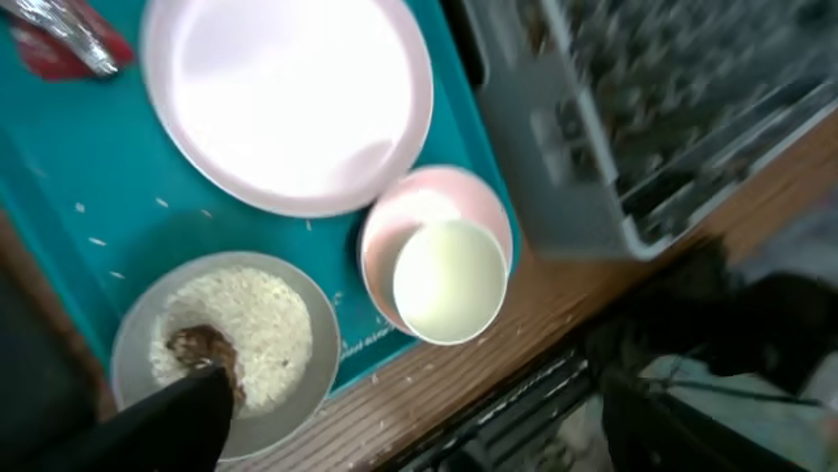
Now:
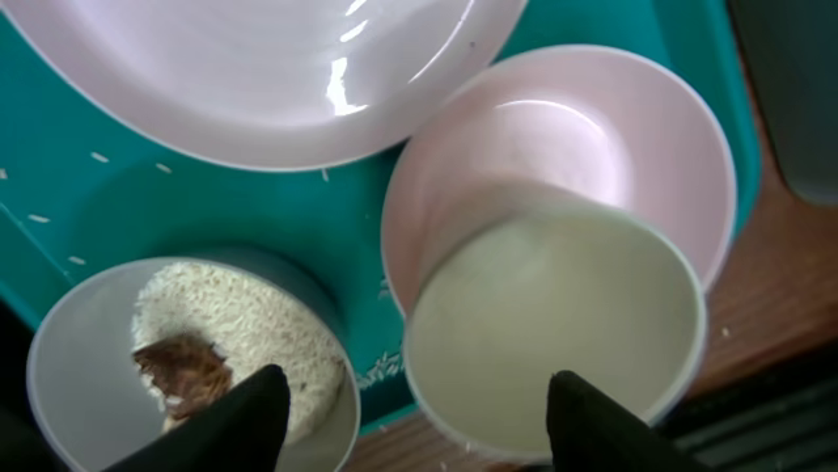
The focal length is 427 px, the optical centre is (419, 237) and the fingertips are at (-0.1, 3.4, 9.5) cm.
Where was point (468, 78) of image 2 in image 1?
[395, 176]
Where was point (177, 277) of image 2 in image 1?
[208, 283]
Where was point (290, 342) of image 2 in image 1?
[278, 331]
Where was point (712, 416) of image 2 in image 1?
[518, 385]
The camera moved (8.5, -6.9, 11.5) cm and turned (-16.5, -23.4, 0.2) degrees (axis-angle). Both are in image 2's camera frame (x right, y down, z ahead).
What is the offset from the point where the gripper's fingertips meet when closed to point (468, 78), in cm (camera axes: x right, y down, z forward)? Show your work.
Same point in image 1: (395, 176)
Lens distortion: small
Without the rotation = (395, 176) rotated by (16.5, 23.4, -0.2) degrees = (583, 30)
Disparity in x = 583 - 468 = 115 px
Pixels from centre = 583 - 419 = 164 px
Depth = (focal length × move right - pixels from centre × move ahead) / disparity = (427 × 8.5 - 164 × 11.5) / 115 = (3629.5 - 1886) / 115 = 1743.5 / 115 = 15.2 cm
Right of the camera = (x - centre x) × depth / focal length = (468 - 419) × 15.2 / 427 = 1.7 cm
Down from the camera = (y - centre y) × depth / focal length = (78 - 237) × 15.2 / 427 = -5.7 cm
From the fingertips = (right, down, depth) - fingertips = (1.7, -5.7, 15.2) - (-0.1, 3.4, 9.5) = (1.8, -9.1, 5.7) cm
Between the fingers? no
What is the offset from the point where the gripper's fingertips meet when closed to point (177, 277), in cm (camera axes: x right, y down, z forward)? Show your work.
Same point in image 1: (208, 283)
Lens distortion: small
Without the rotation = (208, 283) rotated by (16.5, 23.4, -0.2) degrees = (397, 159)
Disparity in x = 397 - 177 = 220 px
Pixels from centre = 397 - 419 = -22 px
Depth = (focal length × move right - pixels from centre × move ahead) / disparity = (427 × 8.5 - (-22) × 11.5) / 220 = (3629.5 - (-253)) / 220 = 3882.5 / 220 = 17.6 cm
Right of the camera = (x - centre x) × depth / focal length = (177 - 419) × 17.6 / 427 = -10.0 cm
Down from the camera = (y - centre y) × depth / focal length = (277 - 237) × 17.6 / 427 = 1.6 cm
From the fingertips = (right, down, depth) - fingertips = (-10.0, 1.6, 17.6) - (-0.1, 3.4, 9.5) = (-9.9, -1.8, 8.1) cm
Between the fingers? no
